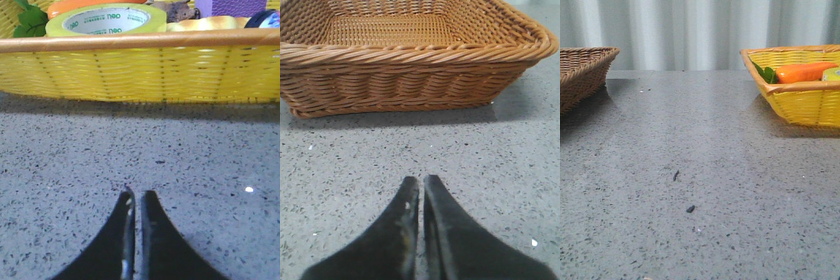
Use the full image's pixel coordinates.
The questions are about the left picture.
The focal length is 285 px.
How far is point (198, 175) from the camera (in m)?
0.184
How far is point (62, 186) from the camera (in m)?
0.185
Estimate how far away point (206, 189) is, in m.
0.174
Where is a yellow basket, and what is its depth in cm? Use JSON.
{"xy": [132, 66], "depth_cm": 20.3}
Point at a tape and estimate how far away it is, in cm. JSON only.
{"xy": [105, 18], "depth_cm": 30.5}
